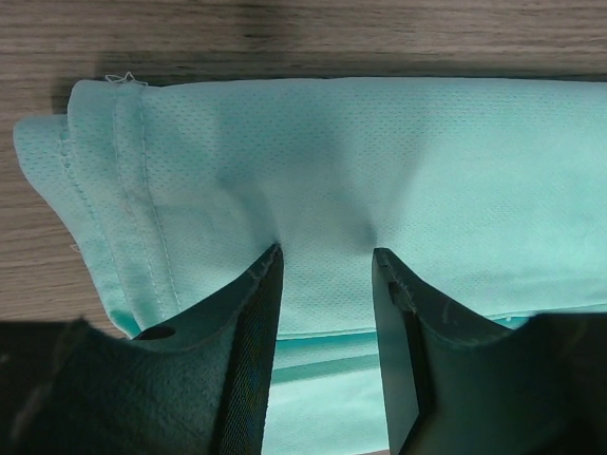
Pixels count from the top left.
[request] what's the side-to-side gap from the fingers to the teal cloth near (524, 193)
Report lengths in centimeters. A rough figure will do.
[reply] Something like 7cm right.
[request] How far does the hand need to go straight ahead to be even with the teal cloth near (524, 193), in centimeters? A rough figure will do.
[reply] It's 2cm.
